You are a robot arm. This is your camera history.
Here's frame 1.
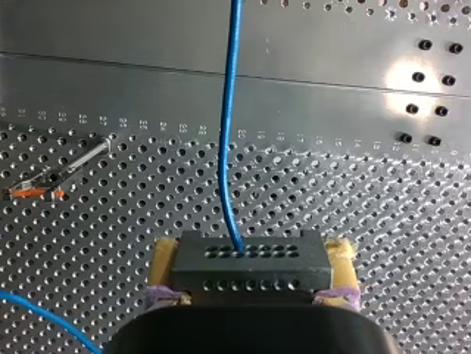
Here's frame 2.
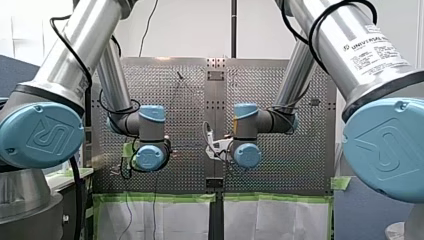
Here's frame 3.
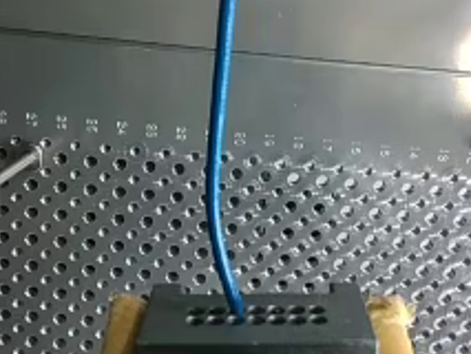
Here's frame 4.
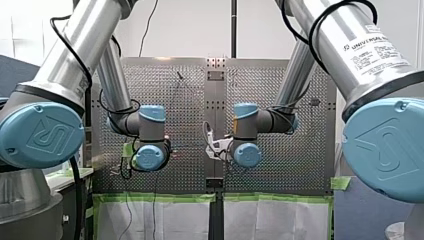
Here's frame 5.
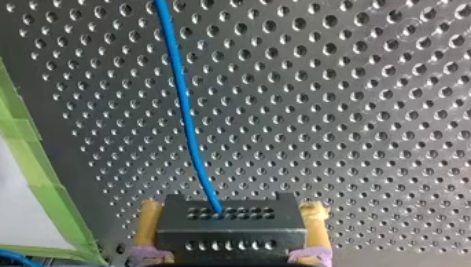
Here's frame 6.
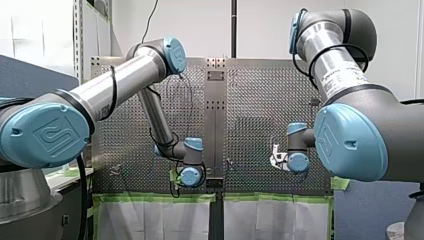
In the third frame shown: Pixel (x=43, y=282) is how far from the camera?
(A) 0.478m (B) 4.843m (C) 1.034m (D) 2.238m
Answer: A
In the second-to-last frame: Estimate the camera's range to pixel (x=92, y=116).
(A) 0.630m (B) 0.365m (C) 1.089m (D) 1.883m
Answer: B
